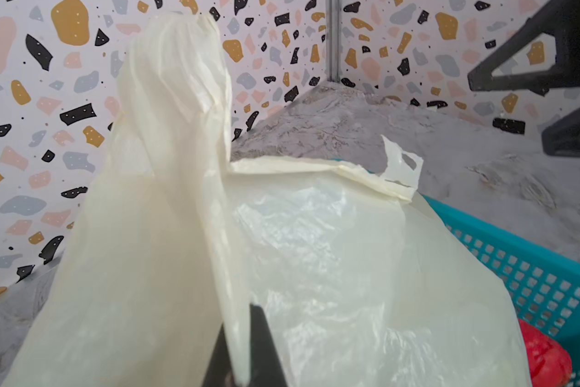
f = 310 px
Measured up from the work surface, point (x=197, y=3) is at 0.29 m.
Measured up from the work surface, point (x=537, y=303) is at 0.05 m.
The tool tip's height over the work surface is 0.32 m.
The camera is 0.41 m above the work surface.
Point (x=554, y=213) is 0.00 m above the work surface.
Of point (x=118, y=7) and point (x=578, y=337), point (x=578, y=337) is lower.
